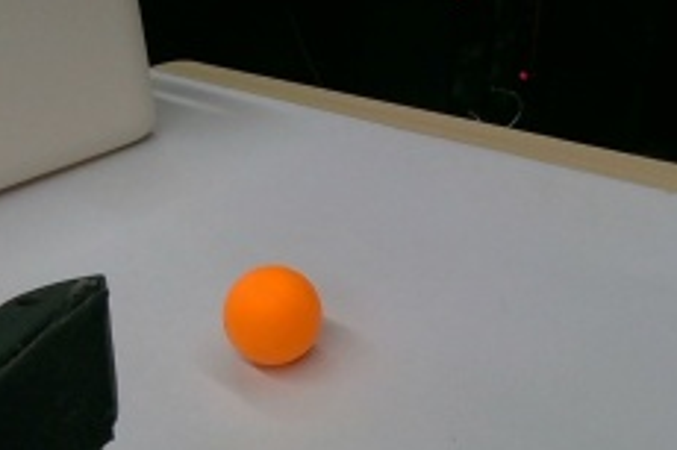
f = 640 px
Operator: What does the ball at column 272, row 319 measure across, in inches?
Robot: About 1.5 inches, judging by the image.
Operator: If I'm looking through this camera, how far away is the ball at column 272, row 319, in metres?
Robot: It's about 0.244 metres away.
